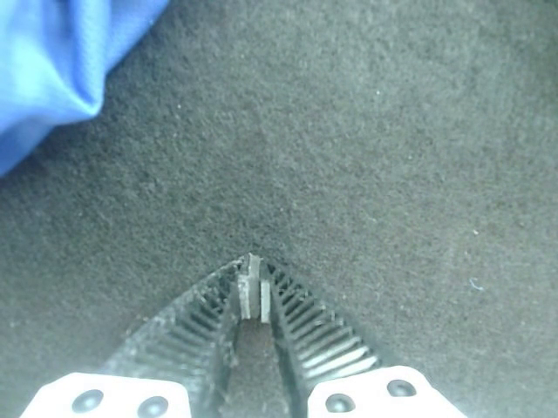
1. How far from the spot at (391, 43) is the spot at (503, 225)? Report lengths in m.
Approximately 0.074 m.
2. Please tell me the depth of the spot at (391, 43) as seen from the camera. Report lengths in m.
Approximately 0.132 m.
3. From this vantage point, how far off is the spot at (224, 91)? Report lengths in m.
Approximately 0.134 m.
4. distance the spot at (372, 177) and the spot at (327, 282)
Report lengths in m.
Approximately 0.041 m.
